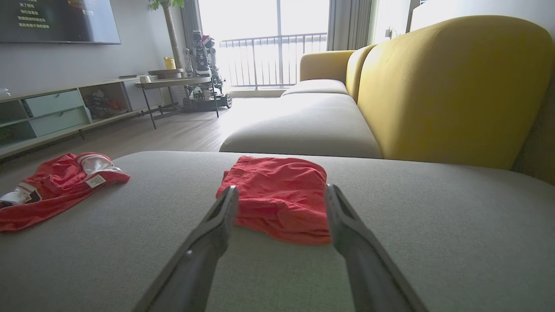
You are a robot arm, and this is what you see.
camera range to the spot at pixel (366, 75) (m) ... 1.27
distance camera to the spot at pixel (386, 27) (m) ... 2.08
farther from lens, the spot at pixel (258, 301) or the spot at pixel (309, 99) ... spot at pixel (309, 99)
camera depth of the spot at pixel (241, 60) (m) ... 3.95
